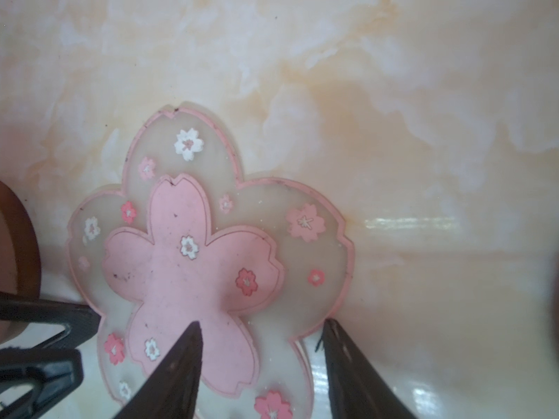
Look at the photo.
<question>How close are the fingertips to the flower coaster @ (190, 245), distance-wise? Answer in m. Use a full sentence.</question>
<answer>The distance separating the flower coaster @ (190, 245) from the fingertips is 0.050 meters.</answer>
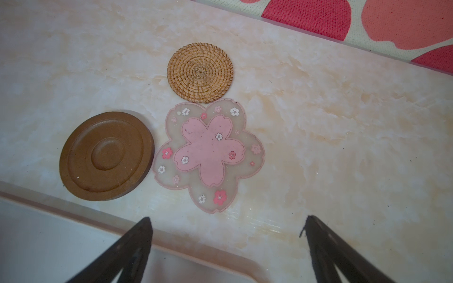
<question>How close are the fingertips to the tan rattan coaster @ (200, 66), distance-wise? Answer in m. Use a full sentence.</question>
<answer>The distance separating the tan rattan coaster @ (200, 66) from the fingertips is 0.240 meters.</answer>
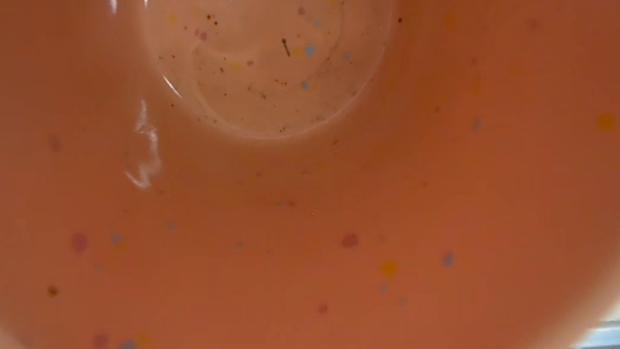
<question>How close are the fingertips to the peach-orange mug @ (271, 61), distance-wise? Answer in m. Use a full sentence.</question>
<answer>The distance separating the peach-orange mug @ (271, 61) from the fingertips is 0.073 meters.</answer>
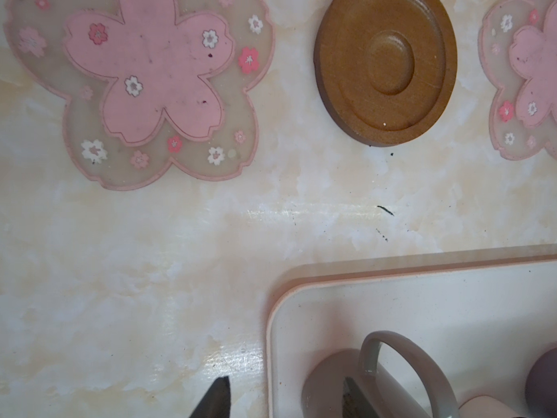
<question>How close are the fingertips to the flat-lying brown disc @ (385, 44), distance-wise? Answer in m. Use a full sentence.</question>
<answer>The distance separating the flat-lying brown disc @ (385, 44) from the fingertips is 0.219 meters.</answer>
